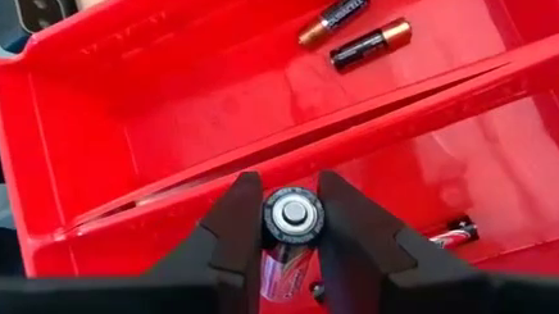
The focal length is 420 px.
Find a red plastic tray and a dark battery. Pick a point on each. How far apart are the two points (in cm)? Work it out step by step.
Red plastic tray: at (492, 126), depth ≈ 23.7 cm
Dark battery: at (390, 36), depth ≈ 24.7 cm
Offset in the image plane ≈ 7.7 cm
Depth offset = 24.7 - 23.7 = 1.0 cm
Distance = √(offset in the image plane² + depth offset²) = √(7.7² + 1.0²) = 7.8 cm
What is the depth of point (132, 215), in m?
0.19
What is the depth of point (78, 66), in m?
0.25
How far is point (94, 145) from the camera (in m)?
0.27
